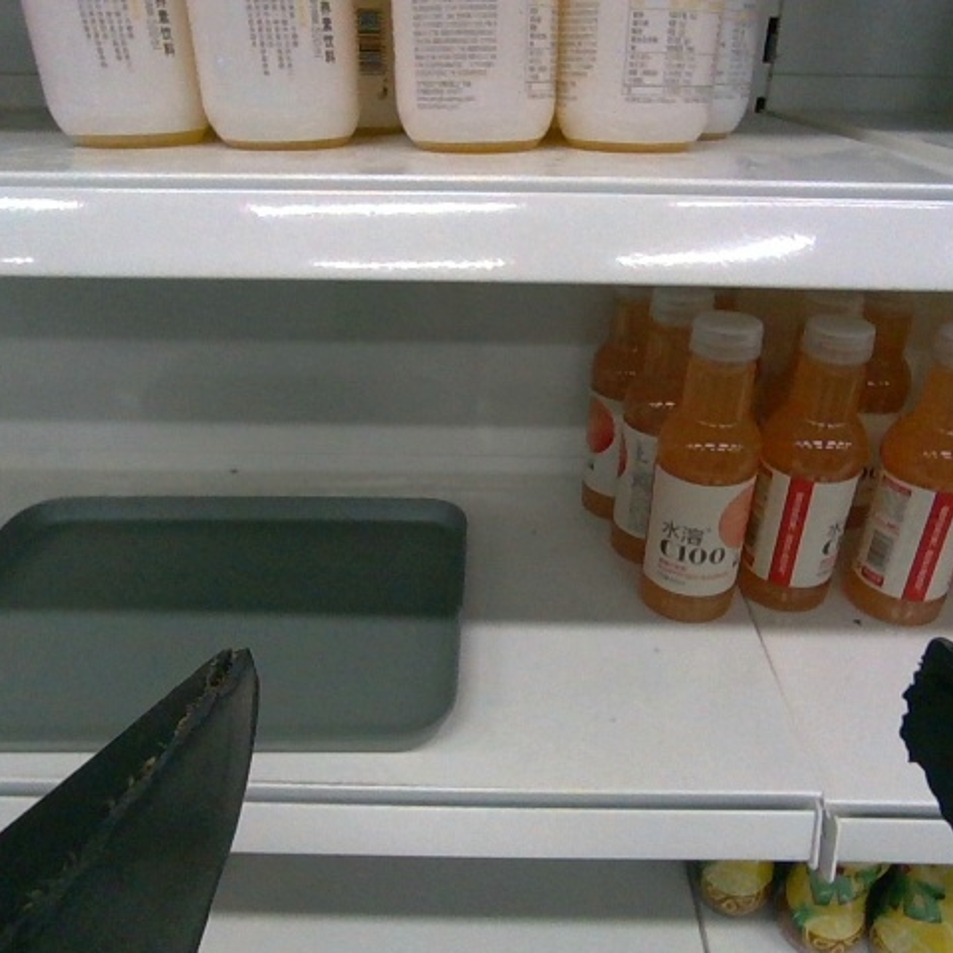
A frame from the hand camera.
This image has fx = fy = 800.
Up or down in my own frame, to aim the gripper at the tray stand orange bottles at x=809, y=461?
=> down
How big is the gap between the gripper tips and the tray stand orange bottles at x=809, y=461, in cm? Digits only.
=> 42.6
